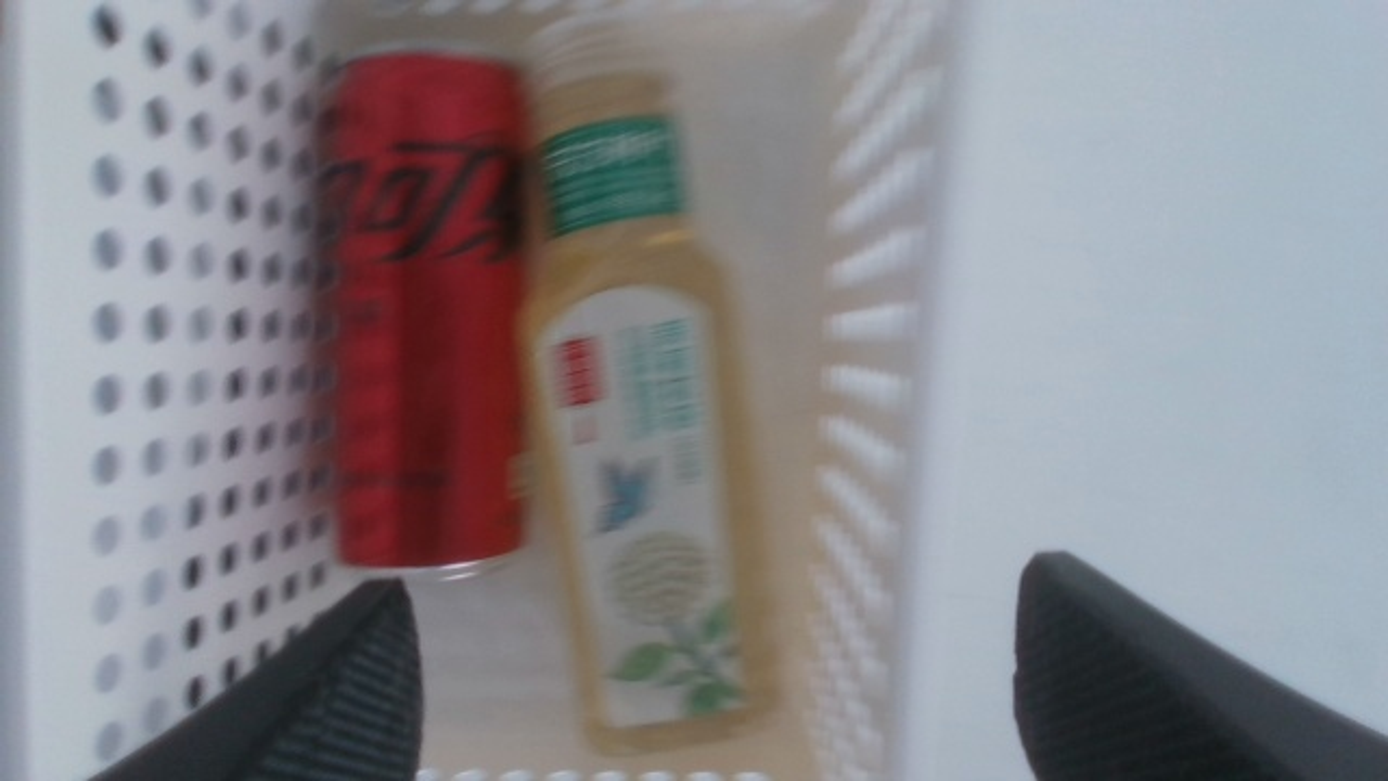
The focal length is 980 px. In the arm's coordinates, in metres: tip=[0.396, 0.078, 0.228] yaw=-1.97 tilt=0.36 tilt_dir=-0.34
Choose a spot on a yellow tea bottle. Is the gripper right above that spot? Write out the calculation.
Yellow tea bottle: pixel (643, 454)
Where the gripper would land: (726, 510)
Error right in the picture ≈ -0.020 m
Error up in the picture ≈ 0.014 m
Picture right, in the arm's axes = (cos(yaw), sin(yaw)) = (cos(-1.97), sin(-1.97)) = (-0.389, -0.921)
Picture up, in the arm's axes = (-sin(yaw), cos(yaw)) = (0.921, -0.389)
Move = error right × picture right + error up × picture up = -0.020 × (-0.389, -0.921) + 0.014 × (0.921, -0.389) = (0.021, 0.013) m
Goal = tip + move = (0.396, 0.078) + (0.021, 0.013) = (0.417, 0.091) m
Distance to move = √(0.021² + 0.013²) = 0.025 m
Lined up (within 0.02 m)? 0.025 ≥ 0.02, so no
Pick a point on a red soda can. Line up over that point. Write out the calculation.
Red soda can: pixel (423, 326)
Where the gripper would land: (726, 510)
Error right in the picture ≈ -0.074 m
Error up in the picture ≈ 0.048 m
Picture right, in the arm's axes = (cos(yaw), sin(yaw)) = (cos(-1.97), sin(-1.97)) = (-0.389, -0.921)
Picture up, in the arm's axes = (-sin(yaw), cos(yaw)) = (0.921, -0.389)
Move = error right × picture right + error up × picture up = -0.074 × (-0.389, -0.921) + 0.048 × (0.921, -0.389) = (0.073, 0.049) m
Goal = tip + move = (0.396, 0.078) + (0.073, 0.049) = (0.469, 0.127) m
Distance to move = √(0.073² + 0.049²) = 0.088 m
Lined up already (within 0.02 m)? 0.088 ≥ 0.02, so no
